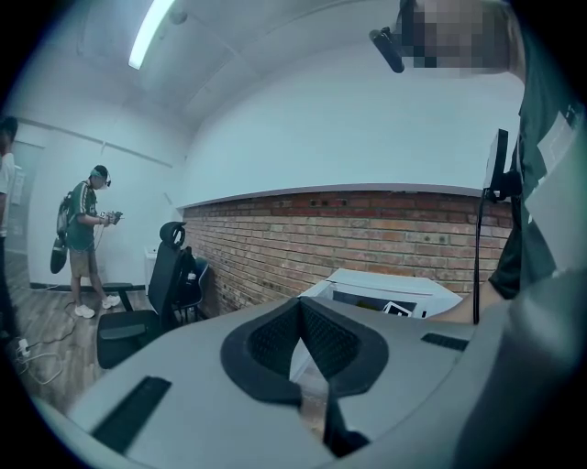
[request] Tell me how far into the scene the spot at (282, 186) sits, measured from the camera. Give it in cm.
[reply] The camera is 80.9 cm from the spot at (282, 186).
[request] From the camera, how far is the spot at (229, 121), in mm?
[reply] I'd say 1327 mm.
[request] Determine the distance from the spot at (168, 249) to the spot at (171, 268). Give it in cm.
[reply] My estimate is 17.5 cm.
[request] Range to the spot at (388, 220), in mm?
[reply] Its depth is about 642 mm.
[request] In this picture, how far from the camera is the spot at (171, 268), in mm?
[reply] 584 mm from the camera.
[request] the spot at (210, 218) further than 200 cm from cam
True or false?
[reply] false
